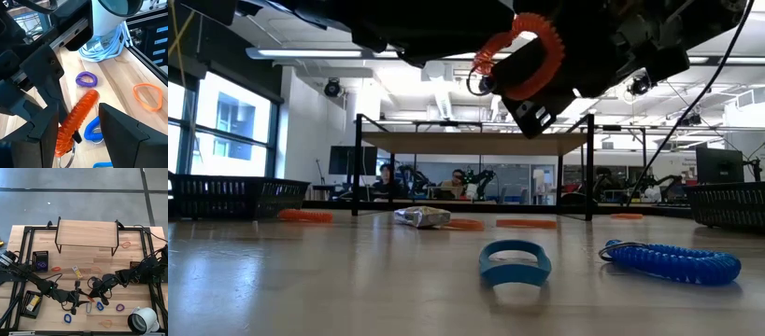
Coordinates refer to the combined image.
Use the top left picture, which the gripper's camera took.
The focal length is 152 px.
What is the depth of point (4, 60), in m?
0.126
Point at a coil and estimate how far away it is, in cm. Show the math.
Position in the image: (78, 119)
Edge pixels: (55, 156), (92, 89)
Apparent span = √((92 − 55)² + (156 − 89)²) = 77 px
Physical span ≈ 6.0 cm
Depth = focal length × physical span ÷ apparent span = 152 × 6.0 ÷ 77 = 11.8 cm
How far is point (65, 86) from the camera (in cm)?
34.7
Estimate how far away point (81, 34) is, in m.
0.166
